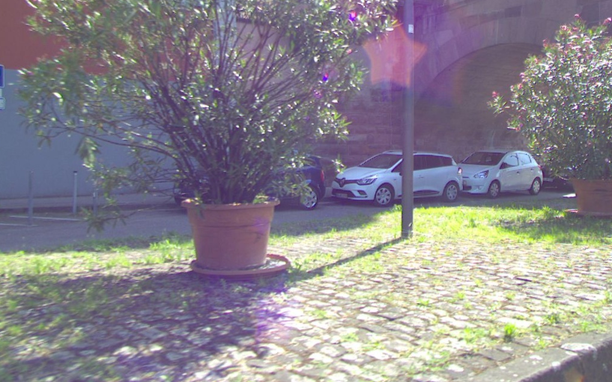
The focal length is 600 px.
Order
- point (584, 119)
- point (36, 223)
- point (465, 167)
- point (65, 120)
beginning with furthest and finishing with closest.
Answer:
point (465, 167) > point (36, 223) > point (584, 119) > point (65, 120)

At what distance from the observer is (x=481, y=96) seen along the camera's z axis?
72.4ft

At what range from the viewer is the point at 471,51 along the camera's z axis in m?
18.5

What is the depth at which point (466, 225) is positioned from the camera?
8.11 meters

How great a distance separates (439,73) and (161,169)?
15.7 m

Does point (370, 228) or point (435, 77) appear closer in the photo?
point (370, 228)

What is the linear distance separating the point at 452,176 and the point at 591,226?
31.0 ft

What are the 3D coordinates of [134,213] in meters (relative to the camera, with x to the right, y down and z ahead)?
(-1.30, 0.16, 4.50)

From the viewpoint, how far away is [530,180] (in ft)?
65.0

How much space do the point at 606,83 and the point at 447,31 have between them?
11297mm

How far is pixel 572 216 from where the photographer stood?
30.5 ft

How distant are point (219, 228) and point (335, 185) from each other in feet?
18.2

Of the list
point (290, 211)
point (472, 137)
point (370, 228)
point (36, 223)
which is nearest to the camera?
point (370, 228)

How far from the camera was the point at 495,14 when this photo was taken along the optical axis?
17.7 meters

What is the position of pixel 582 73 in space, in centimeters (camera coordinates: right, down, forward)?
(427, -176, 919)

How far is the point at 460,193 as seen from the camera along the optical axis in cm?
1955

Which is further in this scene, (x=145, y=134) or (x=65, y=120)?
(x=65, y=120)

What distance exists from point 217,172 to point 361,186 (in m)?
11.1

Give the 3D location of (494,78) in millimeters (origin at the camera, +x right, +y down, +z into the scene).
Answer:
(6757, -3892, 21308)

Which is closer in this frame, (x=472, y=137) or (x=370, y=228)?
(x=370, y=228)

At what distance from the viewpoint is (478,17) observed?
18135mm

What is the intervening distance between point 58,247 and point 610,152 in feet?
27.6

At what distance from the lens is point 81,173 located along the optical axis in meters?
15.8
